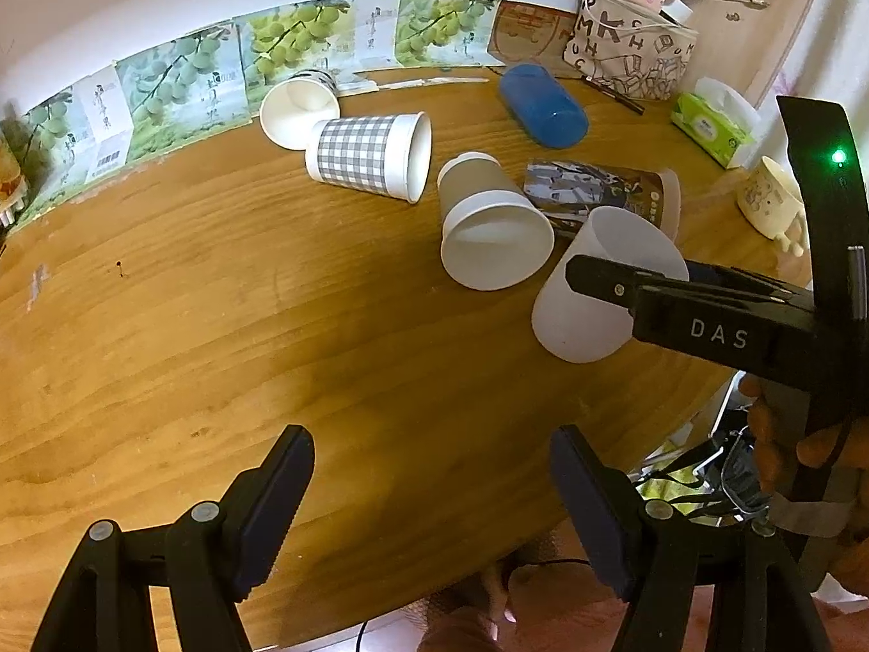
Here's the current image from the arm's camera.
If this photo were rotated a full 360 degrees, would the grey-checked paper cup at (369, 156) end up to the left or right of the glossy blue plastic tumbler?
left
In the camera's image, would moving the grey-checked paper cup at (369, 156) straight to the left head it toward the green tissue pack?
no
If I want a cropped picture showing the green tissue pack without the glossy blue plastic tumbler, should I cut from the right or left side?
left
If you faced the camera, which of your ears, left or right, would be nearer to the lettered cloth bag at (631, 47)?
left
Which half of the photo, left or right, would you crop off to keep the lettered cloth bag at (631, 47)?
left
If I tell someone to run a cable straight from the camera to one object, which needs less cable, the green tissue pack or the grey-checked paper cup at (369, 156)?
the grey-checked paper cup
